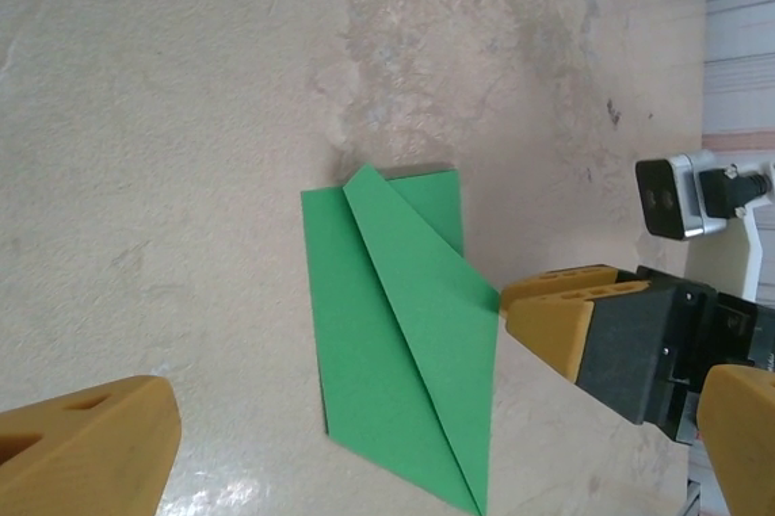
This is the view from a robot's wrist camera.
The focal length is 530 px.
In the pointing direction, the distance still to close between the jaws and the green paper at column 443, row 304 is 5 inches.
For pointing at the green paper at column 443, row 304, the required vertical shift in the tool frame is down.
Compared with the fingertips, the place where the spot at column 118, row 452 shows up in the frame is lower.
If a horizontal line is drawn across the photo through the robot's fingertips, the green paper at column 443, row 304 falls above it.
